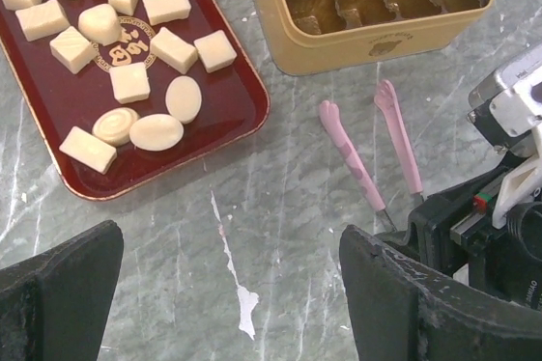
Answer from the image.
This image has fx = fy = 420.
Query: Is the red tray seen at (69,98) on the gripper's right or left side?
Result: left
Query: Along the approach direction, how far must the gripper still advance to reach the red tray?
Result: approximately 6.9 in
